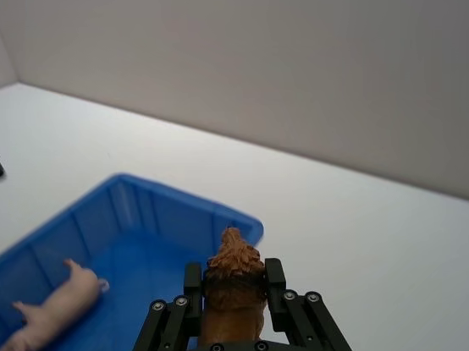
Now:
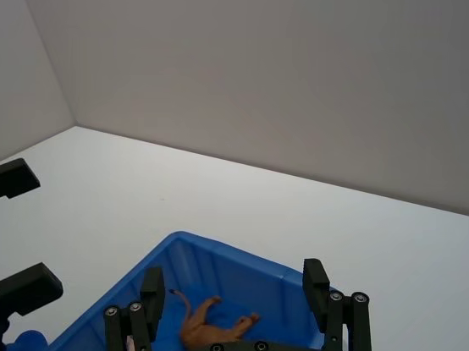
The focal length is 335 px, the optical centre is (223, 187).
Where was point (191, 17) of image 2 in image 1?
out of view
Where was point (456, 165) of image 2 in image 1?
[371, 130]
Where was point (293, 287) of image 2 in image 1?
[221, 218]
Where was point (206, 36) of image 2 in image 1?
out of view
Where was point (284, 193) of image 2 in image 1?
[224, 153]
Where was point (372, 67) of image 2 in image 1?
[306, 37]
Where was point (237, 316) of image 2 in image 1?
[173, 251]
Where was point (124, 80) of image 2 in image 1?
[72, 36]
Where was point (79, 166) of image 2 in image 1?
[20, 121]
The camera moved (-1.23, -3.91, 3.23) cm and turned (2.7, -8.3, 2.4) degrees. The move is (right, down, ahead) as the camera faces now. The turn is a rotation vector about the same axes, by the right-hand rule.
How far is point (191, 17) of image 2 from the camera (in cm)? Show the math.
Same point in image 1: out of view, so can't triangulate
Depth ≈ 47.6 cm
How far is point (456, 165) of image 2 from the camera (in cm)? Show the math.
Same point in image 1: (371, 130)
Lens distortion: small
Without the rotation = (371, 130) rotated by (-2.7, 8.3, -2.4) degrees = (430, 135)
Shift in y = 135 - 165 = -30 px
Pixels from centre = 135 - 187 = -52 px
Depth = (focal length * move down - pixels from centre * move ahead) / shift = (335 * (-3.91) - (-52) * 3.23) / (-30) = (-1309.85 - (-167.96)) / (-30) = -1141.89 / (-30) = 38.1 cm
